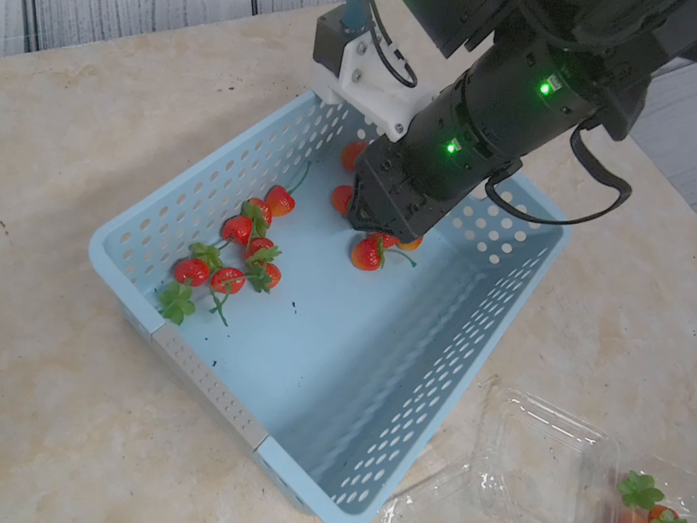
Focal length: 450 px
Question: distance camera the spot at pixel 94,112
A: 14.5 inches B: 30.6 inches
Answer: A

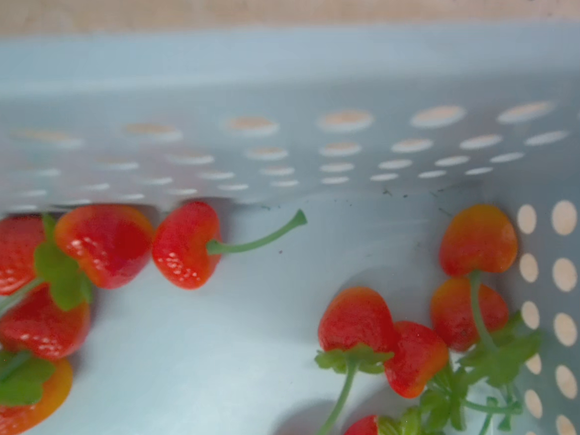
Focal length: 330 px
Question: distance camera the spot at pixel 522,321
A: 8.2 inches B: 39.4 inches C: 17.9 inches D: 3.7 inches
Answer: D

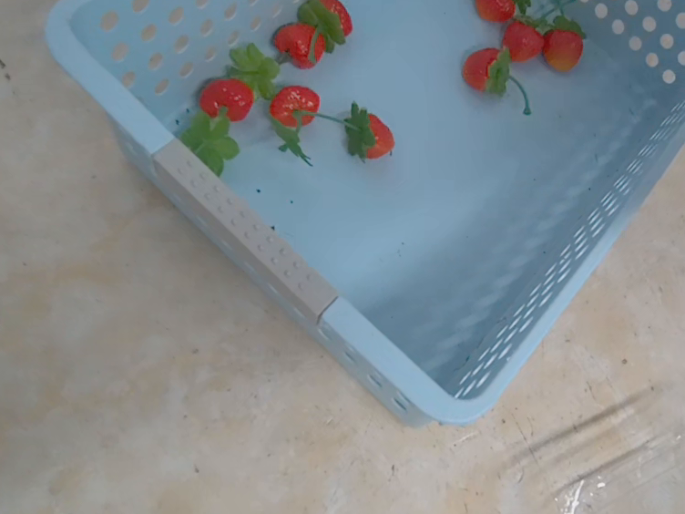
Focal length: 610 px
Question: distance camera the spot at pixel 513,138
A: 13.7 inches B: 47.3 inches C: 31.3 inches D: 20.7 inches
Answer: A

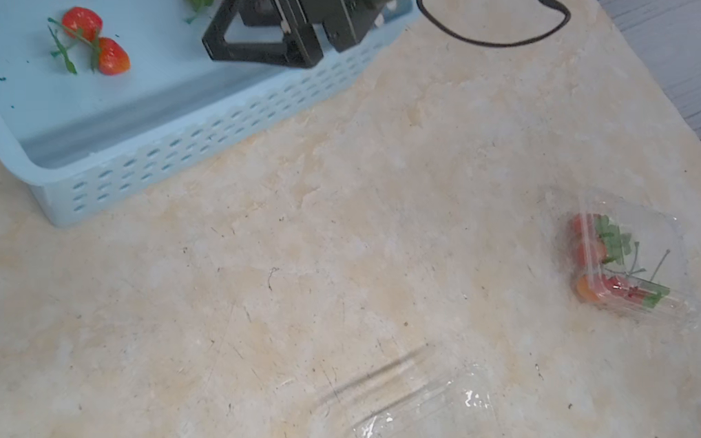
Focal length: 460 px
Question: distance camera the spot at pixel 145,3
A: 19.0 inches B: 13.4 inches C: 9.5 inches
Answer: B

